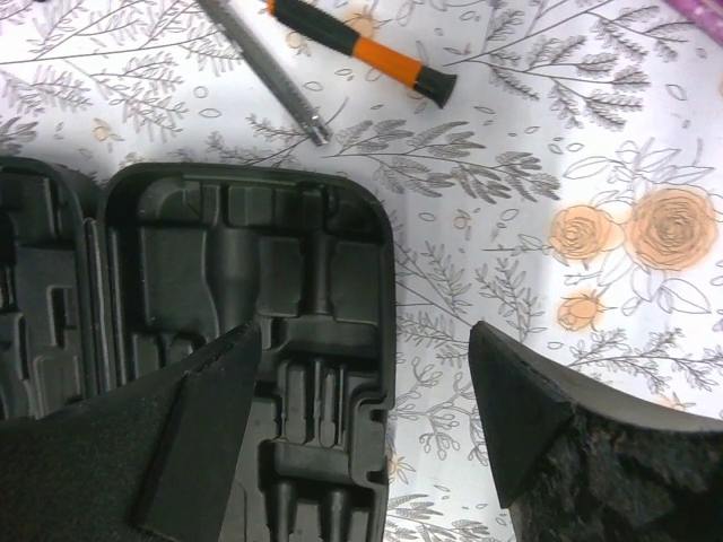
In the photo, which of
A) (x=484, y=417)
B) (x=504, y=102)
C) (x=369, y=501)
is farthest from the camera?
(x=369, y=501)

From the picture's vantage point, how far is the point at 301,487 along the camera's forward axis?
23.9cm

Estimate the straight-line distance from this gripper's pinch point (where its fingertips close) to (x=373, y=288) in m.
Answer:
0.054

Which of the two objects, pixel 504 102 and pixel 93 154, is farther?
pixel 93 154

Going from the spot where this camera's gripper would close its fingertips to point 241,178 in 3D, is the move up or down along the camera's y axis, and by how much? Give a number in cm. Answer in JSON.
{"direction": "up", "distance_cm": 6.2}

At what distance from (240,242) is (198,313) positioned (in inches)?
1.76

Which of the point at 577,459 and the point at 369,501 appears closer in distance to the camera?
the point at 577,459

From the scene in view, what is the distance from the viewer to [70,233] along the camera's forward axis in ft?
0.742

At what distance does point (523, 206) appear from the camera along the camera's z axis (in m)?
0.212

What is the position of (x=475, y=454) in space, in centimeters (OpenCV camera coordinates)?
(6.0, 9.7, 24.0)

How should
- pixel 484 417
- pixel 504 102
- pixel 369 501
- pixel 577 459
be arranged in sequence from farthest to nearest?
pixel 369 501, pixel 504 102, pixel 484 417, pixel 577 459

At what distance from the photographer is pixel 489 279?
8.70 inches

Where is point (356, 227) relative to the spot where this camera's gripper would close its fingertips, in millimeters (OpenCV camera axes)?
(-4, -41, 55)

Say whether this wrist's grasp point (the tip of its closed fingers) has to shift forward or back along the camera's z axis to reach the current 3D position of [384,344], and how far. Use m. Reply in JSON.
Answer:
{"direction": "forward", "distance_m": 0.054}

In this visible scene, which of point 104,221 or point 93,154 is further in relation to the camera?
point 93,154

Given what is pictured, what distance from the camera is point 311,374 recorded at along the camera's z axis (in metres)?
0.218

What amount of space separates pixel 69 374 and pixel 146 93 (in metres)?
0.159

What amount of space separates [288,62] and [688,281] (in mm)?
219

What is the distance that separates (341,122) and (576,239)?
127 mm

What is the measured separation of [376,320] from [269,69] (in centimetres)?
13.2

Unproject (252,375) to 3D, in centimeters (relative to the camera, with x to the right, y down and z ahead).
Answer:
(-3.7, 3.2, 14.3)

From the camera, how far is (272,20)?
21.1cm

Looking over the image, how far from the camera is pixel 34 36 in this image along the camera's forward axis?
23.0 cm

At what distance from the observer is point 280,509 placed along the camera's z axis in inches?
9.31

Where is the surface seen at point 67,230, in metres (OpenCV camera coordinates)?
(-0.154, -0.023, 0.226)

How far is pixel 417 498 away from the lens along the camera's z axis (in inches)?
9.85

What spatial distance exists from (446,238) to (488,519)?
16.1 cm
